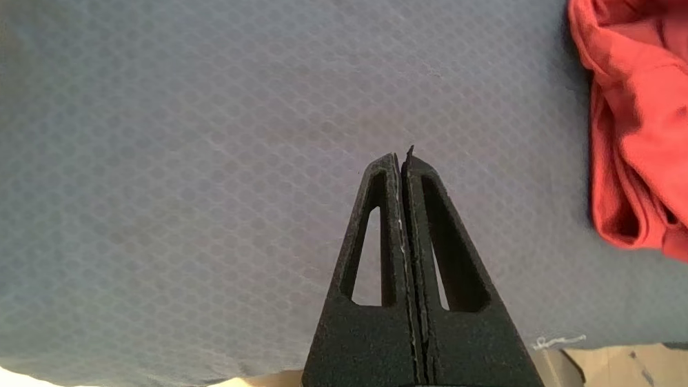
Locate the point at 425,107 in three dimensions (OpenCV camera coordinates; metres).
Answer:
(0.045, -0.046, 0.243)

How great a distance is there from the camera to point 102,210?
205 mm

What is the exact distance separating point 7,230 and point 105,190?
47 mm

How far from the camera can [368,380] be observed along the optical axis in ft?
0.229

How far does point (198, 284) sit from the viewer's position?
0.719 feet

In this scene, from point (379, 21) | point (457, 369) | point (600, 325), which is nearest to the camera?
point (457, 369)

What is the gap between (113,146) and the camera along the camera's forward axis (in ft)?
0.671

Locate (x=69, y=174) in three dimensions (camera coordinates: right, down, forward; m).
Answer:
(-0.122, -0.008, 0.203)

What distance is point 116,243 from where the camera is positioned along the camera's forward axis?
0.208 metres

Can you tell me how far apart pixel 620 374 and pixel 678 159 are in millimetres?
833

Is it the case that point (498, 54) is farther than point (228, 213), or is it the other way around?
point (498, 54)

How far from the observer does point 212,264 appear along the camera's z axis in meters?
0.218

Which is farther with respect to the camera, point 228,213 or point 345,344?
point 228,213

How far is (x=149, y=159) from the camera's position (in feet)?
0.680

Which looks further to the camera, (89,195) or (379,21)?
(379,21)

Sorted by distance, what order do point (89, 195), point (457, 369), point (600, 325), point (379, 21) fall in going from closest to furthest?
point (457, 369) < point (89, 195) < point (379, 21) < point (600, 325)

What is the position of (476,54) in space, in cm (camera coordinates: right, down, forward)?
(7.6, -7.9, 25.2)

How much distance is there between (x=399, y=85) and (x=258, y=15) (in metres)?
0.080

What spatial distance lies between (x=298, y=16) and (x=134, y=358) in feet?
0.628

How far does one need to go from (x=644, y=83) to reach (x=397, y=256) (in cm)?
21.4

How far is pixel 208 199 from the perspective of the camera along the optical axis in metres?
0.213

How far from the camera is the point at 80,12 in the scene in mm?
205

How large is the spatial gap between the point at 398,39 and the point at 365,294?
0.140 meters
